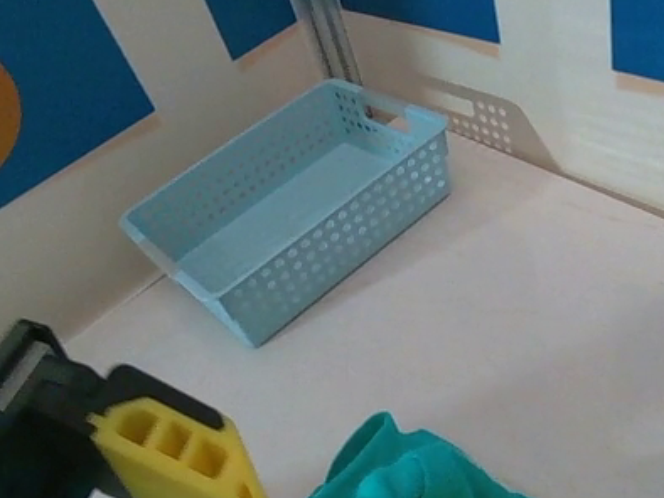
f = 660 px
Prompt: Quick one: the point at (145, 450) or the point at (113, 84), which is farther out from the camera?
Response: point at (113, 84)

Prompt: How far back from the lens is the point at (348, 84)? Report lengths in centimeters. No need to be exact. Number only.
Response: 76

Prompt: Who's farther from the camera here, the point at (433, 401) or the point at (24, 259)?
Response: point at (24, 259)

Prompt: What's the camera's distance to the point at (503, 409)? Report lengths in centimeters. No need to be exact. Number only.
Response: 49

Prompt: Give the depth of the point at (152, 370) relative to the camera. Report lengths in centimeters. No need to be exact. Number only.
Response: 64

